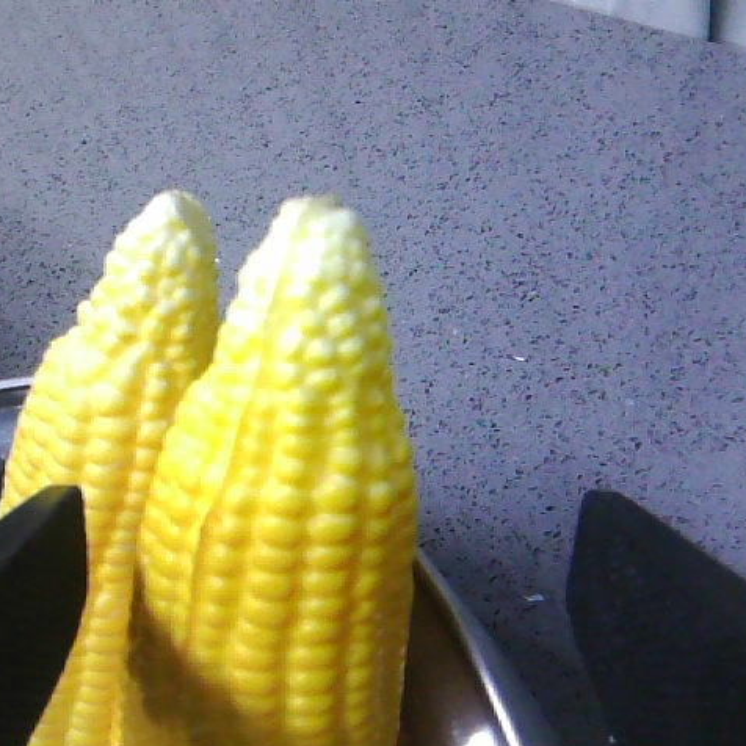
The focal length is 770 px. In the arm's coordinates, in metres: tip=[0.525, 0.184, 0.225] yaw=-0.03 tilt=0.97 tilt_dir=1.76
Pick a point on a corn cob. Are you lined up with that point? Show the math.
Corn cob: at (112, 376)
Going straight down, the gripper lands at: (335, 545)
Gap right in the image ≈ -0.025 m
Gap up in the image ≈ 0.017 m
Image right, in the arm's axes = (cos(yaw), sin(yaw)) = (cos(-0.03), sin(-0.03)) = (1.000, -0.030)
Image up, in the arm's axes = (-sin(yaw), cos(yaw)) = (0.030, 1.000)
Move = gap right · image right + gap up · image up = -0.025 · (1.000, -0.030) + 0.017 · (0.030, 1.000) = (-0.024, 0.018) m
Goal = tip + move = (0.525, 0.184) + (-0.024, 0.018) = (0.501, 0.202) m
Distance to move = √((-0.024)² + 0.018²) = 0.030 m
Lined up (within 0.02 m)? 0.030 ≥ 0.02, so no
